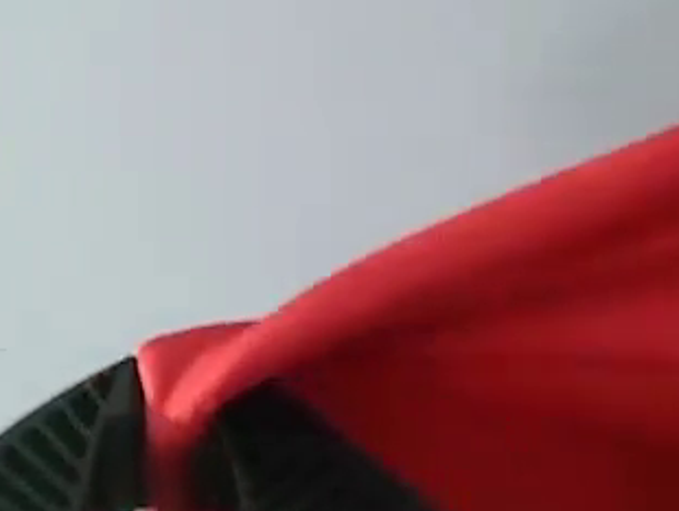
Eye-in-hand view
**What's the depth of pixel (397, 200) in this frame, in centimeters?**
Maybe 36.3cm.

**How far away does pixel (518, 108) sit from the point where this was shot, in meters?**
About 0.350m.

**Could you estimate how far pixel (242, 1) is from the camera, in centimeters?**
Depth: 31.2cm.

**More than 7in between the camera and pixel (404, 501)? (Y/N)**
N

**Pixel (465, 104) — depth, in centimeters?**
The camera is 34.6cm from pixel (465, 104).

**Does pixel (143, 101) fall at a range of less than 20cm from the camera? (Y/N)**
N

